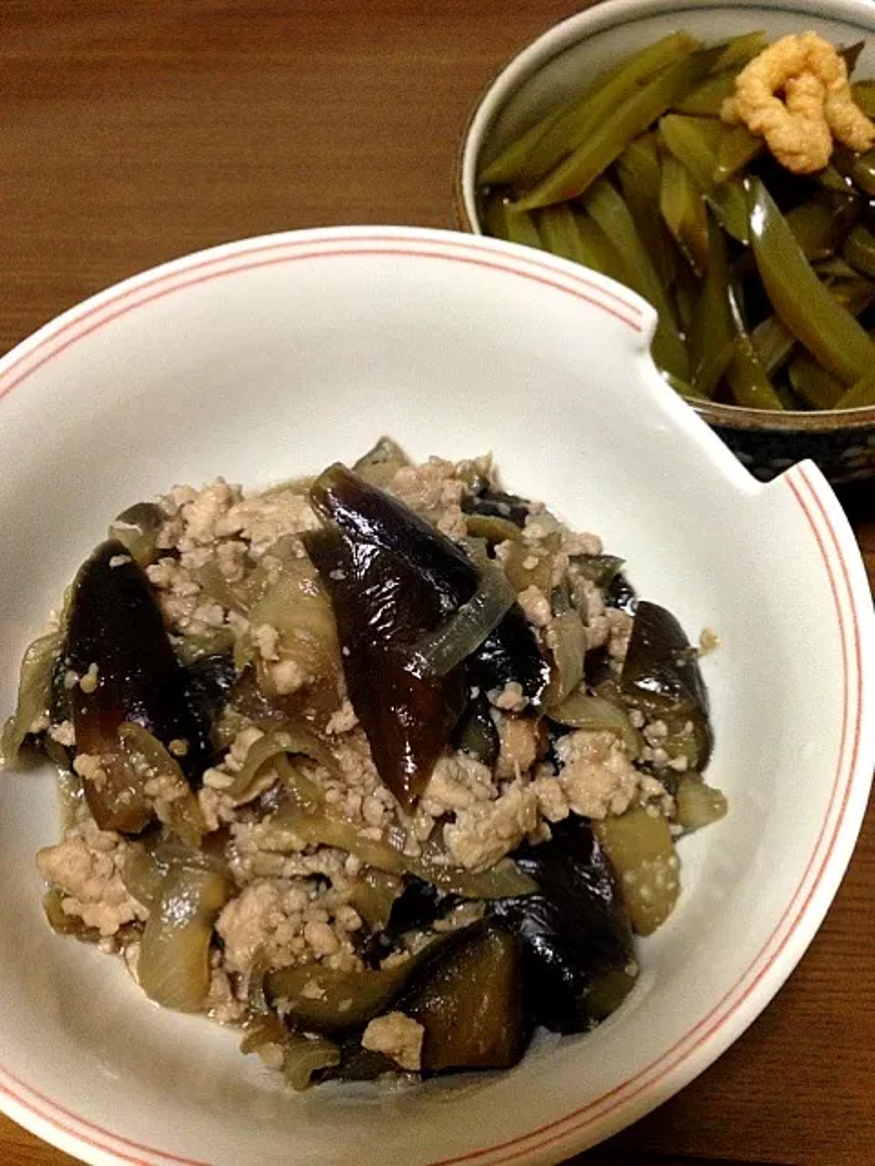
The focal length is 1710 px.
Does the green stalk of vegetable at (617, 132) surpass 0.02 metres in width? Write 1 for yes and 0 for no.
0
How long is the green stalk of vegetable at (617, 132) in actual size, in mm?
Approx. 59 millimetres
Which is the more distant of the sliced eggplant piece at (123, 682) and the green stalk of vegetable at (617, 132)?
The green stalk of vegetable
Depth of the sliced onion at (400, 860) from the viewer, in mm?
Approx. 324 millimetres
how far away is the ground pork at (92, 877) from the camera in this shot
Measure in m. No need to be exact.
Approx. 0.33 metres
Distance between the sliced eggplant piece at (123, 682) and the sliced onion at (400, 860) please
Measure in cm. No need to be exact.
Approx. 6 centimetres
